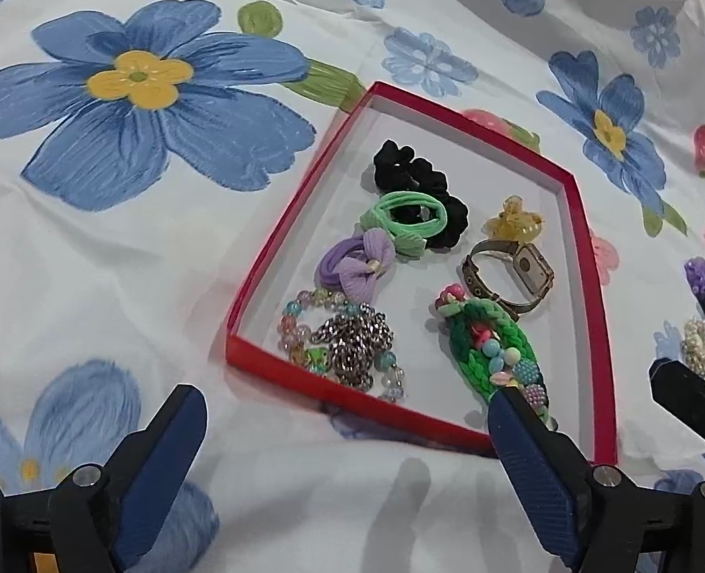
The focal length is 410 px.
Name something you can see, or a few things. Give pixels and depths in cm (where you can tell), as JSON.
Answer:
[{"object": "watch", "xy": [509, 268], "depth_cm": 28.6}, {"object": "bead-and-chain bracelet", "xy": [353, 340]}, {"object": "red-rimmed tray", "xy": [266, 268], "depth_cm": 20.5}]

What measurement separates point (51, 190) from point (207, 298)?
0.378 feet

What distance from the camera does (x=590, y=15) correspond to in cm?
43.6

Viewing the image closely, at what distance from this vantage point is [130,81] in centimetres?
25.3

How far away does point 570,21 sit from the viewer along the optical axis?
442 millimetres

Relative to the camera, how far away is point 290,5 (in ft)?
1.233

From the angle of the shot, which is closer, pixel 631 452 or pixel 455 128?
pixel 631 452

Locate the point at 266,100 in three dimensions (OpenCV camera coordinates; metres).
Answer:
(-0.066, -0.143, 0.289)

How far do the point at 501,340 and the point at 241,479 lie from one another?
6.33 inches

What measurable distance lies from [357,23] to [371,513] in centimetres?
46.4

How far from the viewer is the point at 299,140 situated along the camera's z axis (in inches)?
11.16

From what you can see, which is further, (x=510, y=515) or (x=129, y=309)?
(x=129, y=309)

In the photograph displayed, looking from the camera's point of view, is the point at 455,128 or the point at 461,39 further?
the point at 461,39

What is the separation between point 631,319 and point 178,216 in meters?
0.368

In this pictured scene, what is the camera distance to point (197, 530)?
0.320 ft

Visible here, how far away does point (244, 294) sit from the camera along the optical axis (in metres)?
0.179

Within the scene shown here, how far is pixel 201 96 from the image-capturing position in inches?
10.62

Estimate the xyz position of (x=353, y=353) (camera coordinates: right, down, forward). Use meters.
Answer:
(0.000, 0.033, 0.203)
